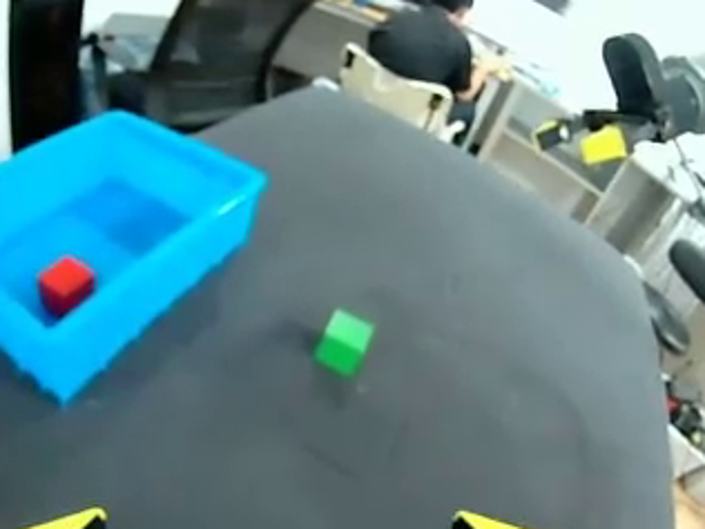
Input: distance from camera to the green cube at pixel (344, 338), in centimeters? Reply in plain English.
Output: The z-distance from the camera to the green cube at pixel (344, 338) is 32.8 cm.
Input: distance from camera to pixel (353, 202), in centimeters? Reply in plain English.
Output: The z-distance from the camera to pixel (353, 202) is 54.1 cm.
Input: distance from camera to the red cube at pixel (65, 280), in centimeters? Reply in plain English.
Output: The z-distance from the camera to the red cube at pixel (65, 280) is 27.1 cm.
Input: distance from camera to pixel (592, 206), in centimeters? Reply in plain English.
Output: The z-distance from the camera to pixel (592, 206) is 270.2 cm.
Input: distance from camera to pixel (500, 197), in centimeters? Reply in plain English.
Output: The z-distance from the camera to pixel (500, 197) is 73.0 cm.
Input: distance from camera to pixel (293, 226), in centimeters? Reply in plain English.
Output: The z-distance from the camera to pixel (293, 226) is 46.1 cm.
